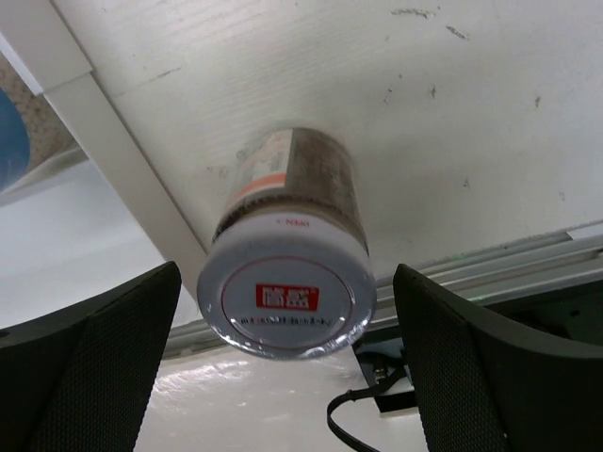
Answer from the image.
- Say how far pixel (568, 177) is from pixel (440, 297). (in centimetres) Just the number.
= 14.6
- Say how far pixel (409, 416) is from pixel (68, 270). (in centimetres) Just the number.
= 29.7
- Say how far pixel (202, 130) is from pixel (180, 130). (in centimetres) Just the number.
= 1.1
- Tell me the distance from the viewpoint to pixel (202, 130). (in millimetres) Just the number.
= 188
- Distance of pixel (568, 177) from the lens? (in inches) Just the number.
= 7.7
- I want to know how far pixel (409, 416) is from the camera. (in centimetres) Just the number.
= 32.5
